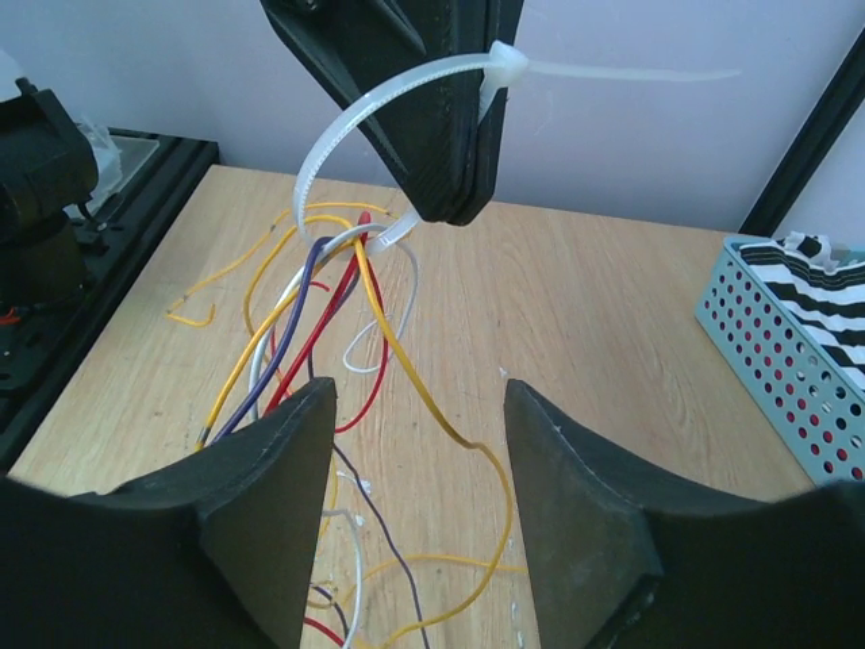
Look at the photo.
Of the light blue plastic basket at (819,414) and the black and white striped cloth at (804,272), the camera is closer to the light blue plastic basket.
